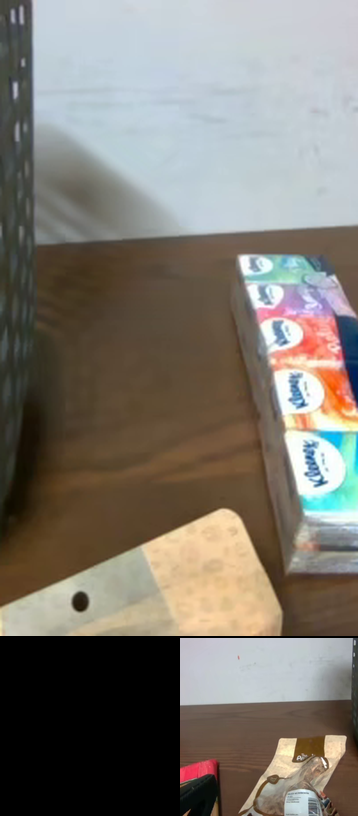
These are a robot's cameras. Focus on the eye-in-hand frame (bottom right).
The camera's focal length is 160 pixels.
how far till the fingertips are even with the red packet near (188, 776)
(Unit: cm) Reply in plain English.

The red packet near (188, 776) is 14.2 cm ahead.

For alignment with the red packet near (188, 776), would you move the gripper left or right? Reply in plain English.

I'd say left.

